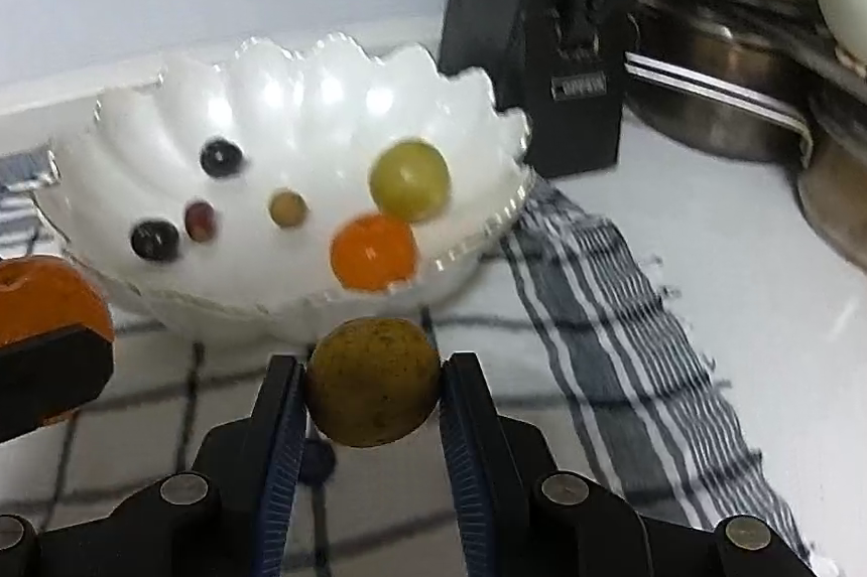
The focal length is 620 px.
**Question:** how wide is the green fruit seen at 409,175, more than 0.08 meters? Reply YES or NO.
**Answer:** NO

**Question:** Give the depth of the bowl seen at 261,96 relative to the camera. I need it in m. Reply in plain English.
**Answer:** Around 0.453 meters.

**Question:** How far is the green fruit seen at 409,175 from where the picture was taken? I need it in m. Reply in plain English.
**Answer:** 0.348 meters from the camera.

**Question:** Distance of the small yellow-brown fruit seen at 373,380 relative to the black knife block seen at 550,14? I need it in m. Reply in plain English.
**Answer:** 0.312 meters or so.

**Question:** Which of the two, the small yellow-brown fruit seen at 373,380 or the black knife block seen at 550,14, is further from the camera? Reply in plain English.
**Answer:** The black knife block is farther.

